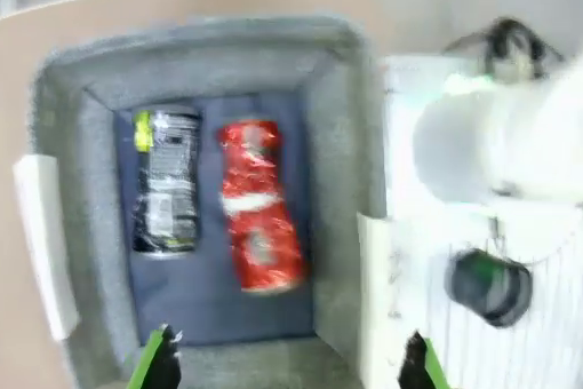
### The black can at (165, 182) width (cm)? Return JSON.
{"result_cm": 4.2}

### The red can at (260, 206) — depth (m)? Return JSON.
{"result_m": 0.301}

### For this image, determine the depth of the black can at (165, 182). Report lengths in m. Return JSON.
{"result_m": 0.297}

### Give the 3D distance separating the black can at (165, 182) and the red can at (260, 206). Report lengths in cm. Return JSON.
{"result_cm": 7.2}

